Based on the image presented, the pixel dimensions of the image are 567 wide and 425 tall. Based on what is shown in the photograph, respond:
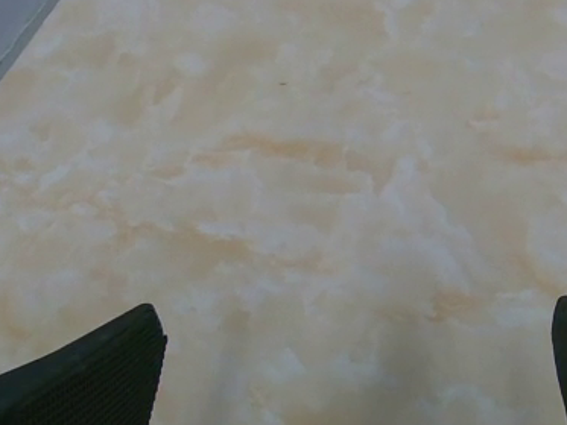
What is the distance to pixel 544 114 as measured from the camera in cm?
26.1

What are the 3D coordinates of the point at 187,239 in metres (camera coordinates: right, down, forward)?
(-0.036, 0.010, 0.258)

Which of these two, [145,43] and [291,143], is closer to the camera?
[291,143]

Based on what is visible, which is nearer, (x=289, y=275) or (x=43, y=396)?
(x=43, y=396)

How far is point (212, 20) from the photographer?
0.33 m

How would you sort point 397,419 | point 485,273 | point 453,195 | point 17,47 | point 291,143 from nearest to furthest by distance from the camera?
point 397,419 → point 485,273 → point 453,195 → point 291,143 → point 17,47

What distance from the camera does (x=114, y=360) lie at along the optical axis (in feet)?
0.40

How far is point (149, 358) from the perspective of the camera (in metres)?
0.14

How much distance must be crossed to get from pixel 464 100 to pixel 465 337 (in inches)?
4.22

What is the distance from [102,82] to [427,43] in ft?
0.49

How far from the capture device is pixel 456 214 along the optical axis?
0.795ft

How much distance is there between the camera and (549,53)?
0.915ft

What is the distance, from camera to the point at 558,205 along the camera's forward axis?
0.775ft

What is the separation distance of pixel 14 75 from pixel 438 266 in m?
0.22

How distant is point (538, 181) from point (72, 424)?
0.20 meters

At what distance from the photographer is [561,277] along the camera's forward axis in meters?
0.22

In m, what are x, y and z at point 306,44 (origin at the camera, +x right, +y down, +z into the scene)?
(0.011, -0.078, 0.307)

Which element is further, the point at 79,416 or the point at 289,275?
the point at 289,275

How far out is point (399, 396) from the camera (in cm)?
20.9

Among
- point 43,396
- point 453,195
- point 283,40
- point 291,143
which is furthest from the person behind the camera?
point 283,40

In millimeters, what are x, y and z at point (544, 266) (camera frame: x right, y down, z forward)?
(93, 19, 224)

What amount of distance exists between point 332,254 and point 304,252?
10mm

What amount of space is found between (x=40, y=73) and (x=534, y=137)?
22.9 centimetres
